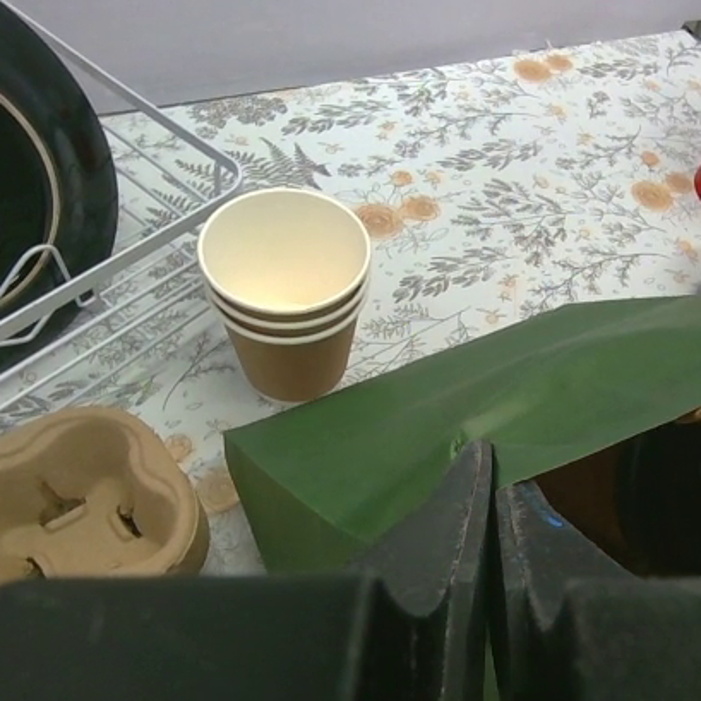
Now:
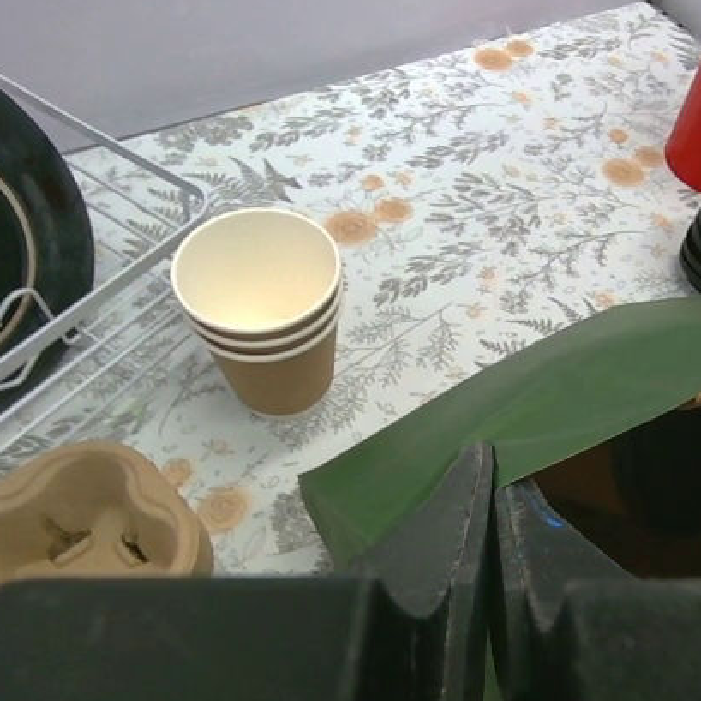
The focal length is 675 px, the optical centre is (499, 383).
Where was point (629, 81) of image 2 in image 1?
[665, 106]
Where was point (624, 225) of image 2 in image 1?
[649, 247]
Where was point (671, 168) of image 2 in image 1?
[699, 197]
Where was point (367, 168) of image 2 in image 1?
[398, 164]
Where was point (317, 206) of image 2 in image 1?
[345, 196]
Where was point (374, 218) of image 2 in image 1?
[400, 214]
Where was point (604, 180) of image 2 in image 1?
[632, 201]
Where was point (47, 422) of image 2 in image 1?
[50, 384]
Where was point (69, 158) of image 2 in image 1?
[102, 120]
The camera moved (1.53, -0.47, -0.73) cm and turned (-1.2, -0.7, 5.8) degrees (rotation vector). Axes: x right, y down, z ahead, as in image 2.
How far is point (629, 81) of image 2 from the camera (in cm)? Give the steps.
Same point in image 1: (665, 106)
Lens distortion: small
Without the rotation = (665, 106) rotated by (1.2, 0.7, -5.8) degrees = (645, 73)
Disparity in x = 645 - 629 = 16 px
Pixels from centre = 645 - 499 = 146 px
Depth = (focal length * move right - pixels from centre * move ahead) / disparity = (675 * 1.53 - 146 * (-0.73)) / 16 = (1032.75 - (-106.58)) / 16 = 1139.33 / 16 = 71.2 cm
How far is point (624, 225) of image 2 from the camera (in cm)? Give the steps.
Same point in image 1: (649, 247)
Lens distortion: small
Without the rotation = (649, 247) rotated by (1.2, 0.7, -5.8) degrees = (643, 217)
Disparity in x = 643 - 624 = 19 px
Pixels from centre = 643 - 499 = 144 px
Depth = (focal length * move right - pixels from centre * move ahead) / disparity = (675 * 1.53 - 144 * (-0.73)) / 19 = (1032.75 - (-105.12)) / 19 = 1137.87 / 19 = 59.9 cm
